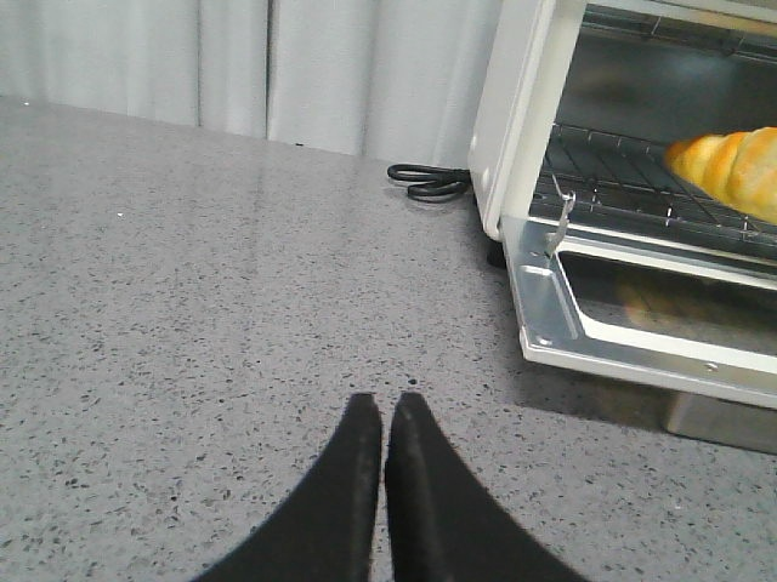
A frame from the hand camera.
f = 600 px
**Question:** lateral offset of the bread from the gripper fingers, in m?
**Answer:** 0.213 m right

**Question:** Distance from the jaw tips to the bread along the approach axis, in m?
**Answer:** ~0.265 m

